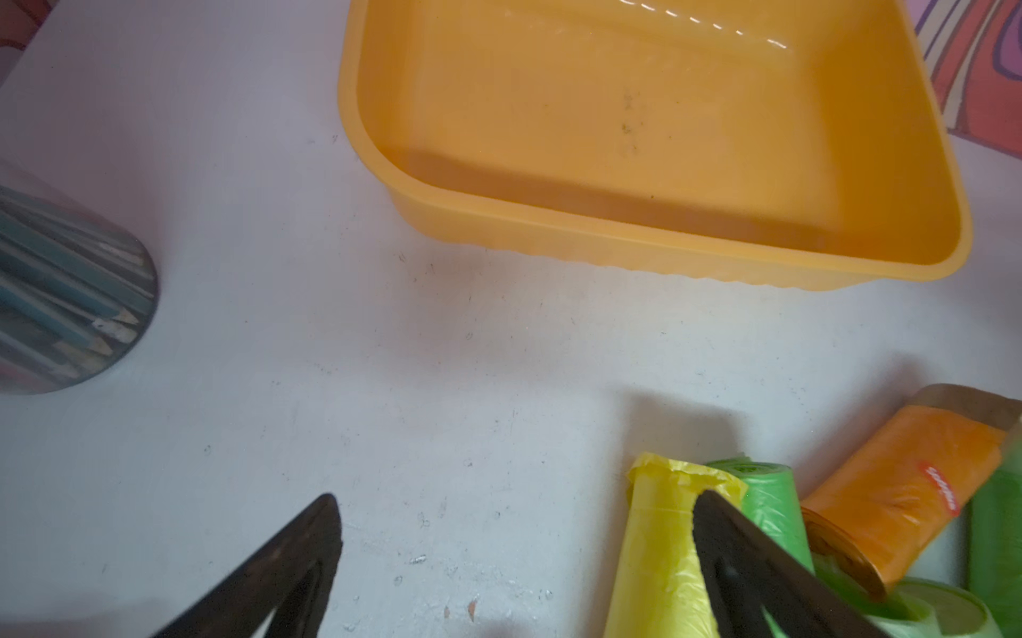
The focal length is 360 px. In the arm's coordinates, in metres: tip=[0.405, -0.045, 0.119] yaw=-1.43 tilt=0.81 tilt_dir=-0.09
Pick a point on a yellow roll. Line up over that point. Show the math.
Yellow roll: at (658, 601)
Spot straight below the gripper: (469, 477)
Error right in the image ≈ 0.080 m
Error up in the image ≈ -0.047 m
Image right, in the arm's axes = (cos(yaw), sin(yaw)) = (cos(-1.43), sin(-1.43)) = (0.140, -0.990)
Image up, in the arm's axes = (-sin(yaw), cos(yaw)) = (0.990, 0.140)
Move = error right × image right + error up × image up = 0.080 × (0.140, -0.990) + (-0.047) × (0.990, 0.140) = (-0.035, -0.086) m
Target = tip + move = (0.405, -0.045) + (-0.035, -0.086) = (0.370, -0.131) m
Length of the move = √((-0.035)² + (-0.086)²) = 0.093 m
Lined up before the move (within 0.02 m)? 0.093 ≥ 0.02, so no
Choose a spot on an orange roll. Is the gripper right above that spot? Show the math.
Orange roll: at (878, 510)
Spot straight below the gripper: (469, 477)
Error right in the image ≈ 0.211 m
Error up in the image ≈ -0.017 m
Image right, in the arm's axes = (cos(yaw), sin(yaw)) = (cos(-1.43), sin(-1.43)) = (0.140, -0.990)
Image up, in the arm's axes = (-sin(yaw), cos(yaw)) = (0.990, 0.140)
Move = error right × image right + error up × image up = 0.211 × (0.140, -0.990) + (-0.017) × (0.990, 0.140) = (0.013, -0.211) m
Target = tip + move = (0.405, -0.045) + (0.013, -0.211) = (0.418, -0.256) m
Length of the move = √(0.013² + (-0.211)²) = 0.211 m
Lined up (within 0.02 m)? 0.211 ≥ 0.02, so no
